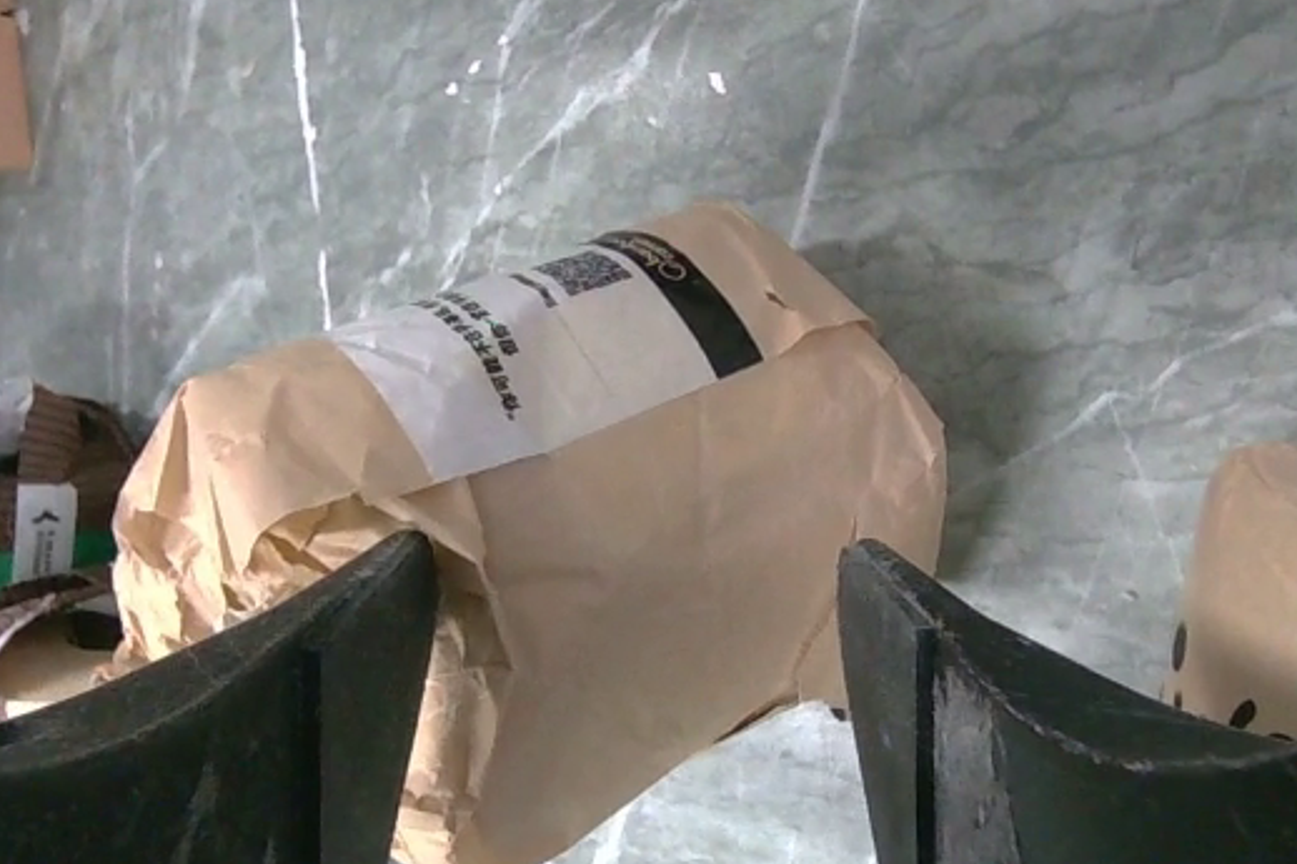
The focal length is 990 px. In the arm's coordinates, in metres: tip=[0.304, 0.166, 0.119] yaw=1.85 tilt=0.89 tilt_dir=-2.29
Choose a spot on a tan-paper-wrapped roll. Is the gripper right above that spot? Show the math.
Tan-paper-wrapped roll: at (639, 434)
Where the gripper would land: (697, 528)
Gap right in the picture: about -0.009 m
Gap up in the picture: about 0.015 m
Picture right, in the arm's axes = (cos(yaw), sin(yaw)) = (cos(1.85), sin(1.85)) = (-0.276, 0.961)
Picture up, in the arm's axes = (-sin(yaw), cos(yaw)) = (-0.961, -0.276)
Move = gap right * picture right + gap up * picture up = -0.009 * (-0.276, 0.961) + 0.015 * (-0.961, -0.276) = (-0.012, -0.013) m
New position = tip + move = (0.304, 0.166) + (-0.012, -0.013) = (0.292, 0.153) m
Distance to move = sqrt((-0.012)^2 + (-0.013)^2) = 0.018 m
Lined up (within 0.02 m)? 0.018 < 0.02, so yes
